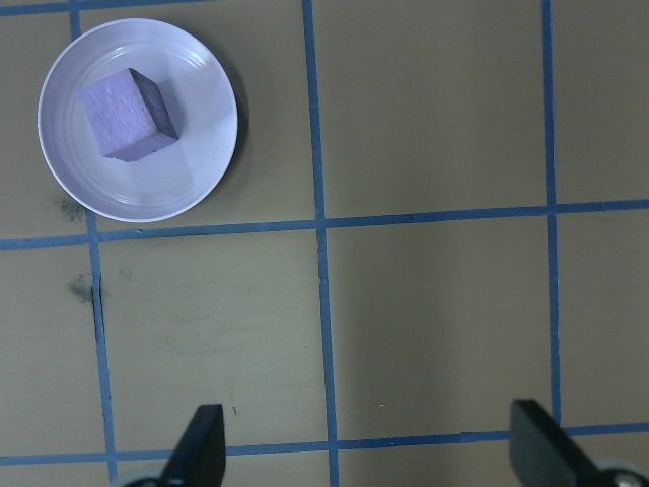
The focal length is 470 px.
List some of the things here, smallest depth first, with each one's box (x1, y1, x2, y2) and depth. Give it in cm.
1. purple foam block: [77, 69, 178, 161], 42.6 cm
2. white plate: [38, 18, 237, 222], 48.0 cm

